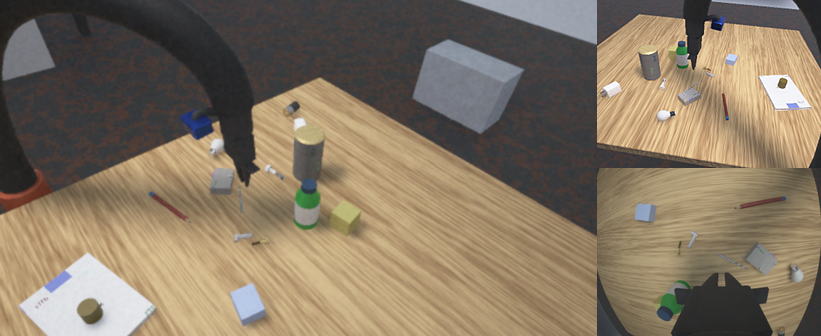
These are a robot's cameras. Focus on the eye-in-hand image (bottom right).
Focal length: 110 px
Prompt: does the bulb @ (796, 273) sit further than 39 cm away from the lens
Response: No

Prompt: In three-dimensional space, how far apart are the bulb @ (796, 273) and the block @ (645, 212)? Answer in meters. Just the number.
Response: 0.391

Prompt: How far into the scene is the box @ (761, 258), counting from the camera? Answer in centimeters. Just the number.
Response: 20.5

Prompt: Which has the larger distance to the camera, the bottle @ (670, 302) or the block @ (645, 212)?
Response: block

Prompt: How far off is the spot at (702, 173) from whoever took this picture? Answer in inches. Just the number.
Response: 7.9

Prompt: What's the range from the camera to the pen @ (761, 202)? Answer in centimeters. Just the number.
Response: 19.0

